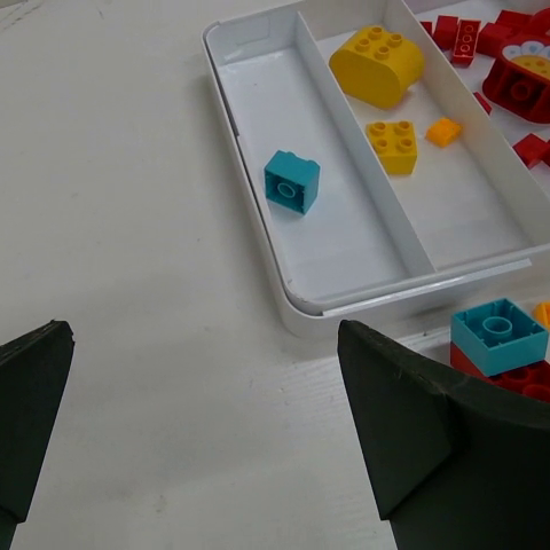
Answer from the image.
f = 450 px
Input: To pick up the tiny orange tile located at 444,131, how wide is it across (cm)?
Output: ~2.0 cm.
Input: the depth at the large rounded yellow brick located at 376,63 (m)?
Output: ~0.319 m.
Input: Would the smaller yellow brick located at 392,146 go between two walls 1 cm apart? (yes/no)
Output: No.
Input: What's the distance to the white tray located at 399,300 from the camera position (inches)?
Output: ~9.5 in.
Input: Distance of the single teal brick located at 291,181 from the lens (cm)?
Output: ~29.3 cm.
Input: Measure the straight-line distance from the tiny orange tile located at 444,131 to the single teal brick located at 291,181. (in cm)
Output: ~12.2 cm.
